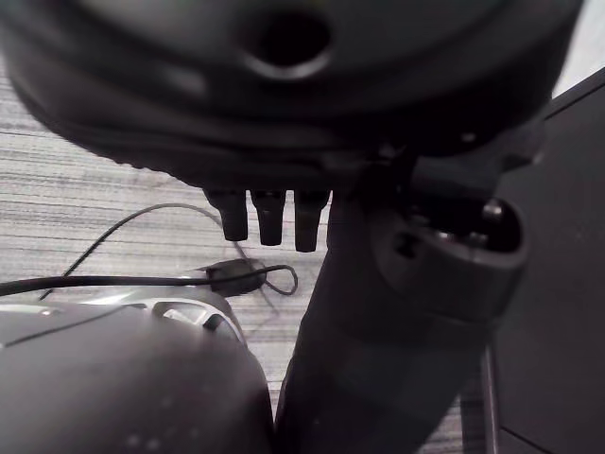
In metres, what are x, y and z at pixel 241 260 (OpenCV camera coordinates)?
(-0.132, 0.050, 0.607)

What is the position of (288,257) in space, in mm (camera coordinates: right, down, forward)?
(-33, 45, 626)

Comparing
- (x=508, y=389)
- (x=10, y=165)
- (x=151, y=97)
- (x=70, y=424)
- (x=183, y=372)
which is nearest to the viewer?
(x=151, y=97)

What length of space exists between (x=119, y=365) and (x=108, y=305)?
0.038 metres

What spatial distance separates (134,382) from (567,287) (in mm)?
407

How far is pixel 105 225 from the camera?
563mm

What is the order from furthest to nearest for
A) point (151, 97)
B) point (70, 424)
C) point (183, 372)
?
1. point (183, 372)
2. point (70, 424)
3. point (151, 97)

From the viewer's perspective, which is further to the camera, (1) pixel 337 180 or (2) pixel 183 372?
(2) pixel 183 372

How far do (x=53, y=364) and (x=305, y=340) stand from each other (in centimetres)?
9.8

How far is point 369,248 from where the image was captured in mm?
64

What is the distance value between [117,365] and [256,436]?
0.221 ft

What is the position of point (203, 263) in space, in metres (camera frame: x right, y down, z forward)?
(-0.207, 0.054, 0.592)

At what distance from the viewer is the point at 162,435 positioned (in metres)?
0.077

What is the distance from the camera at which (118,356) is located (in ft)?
0.397

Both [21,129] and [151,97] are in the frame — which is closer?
[151,97]

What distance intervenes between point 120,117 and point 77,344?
0.354ft

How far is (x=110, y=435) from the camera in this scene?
0.288 ft

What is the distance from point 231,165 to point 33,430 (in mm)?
96

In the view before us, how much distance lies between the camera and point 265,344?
1.991 ft

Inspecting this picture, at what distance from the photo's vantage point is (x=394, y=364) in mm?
70

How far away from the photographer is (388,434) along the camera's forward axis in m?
0.082

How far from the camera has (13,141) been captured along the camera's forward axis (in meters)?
0.542
